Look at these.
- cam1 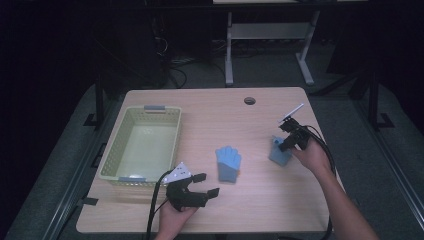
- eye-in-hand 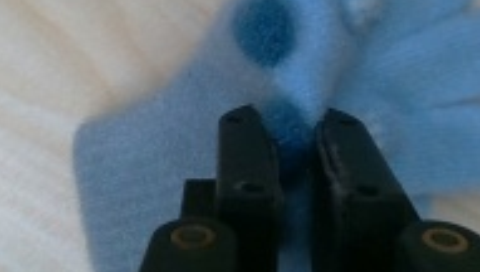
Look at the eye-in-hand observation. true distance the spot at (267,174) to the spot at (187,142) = 3.0cm.
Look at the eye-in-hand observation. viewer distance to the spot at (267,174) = 7.4cm.
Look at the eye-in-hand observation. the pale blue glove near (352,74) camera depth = 9.5cm.
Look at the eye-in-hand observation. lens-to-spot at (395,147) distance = 10.0cm.
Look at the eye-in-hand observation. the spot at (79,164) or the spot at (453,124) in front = The spot at (453,124).
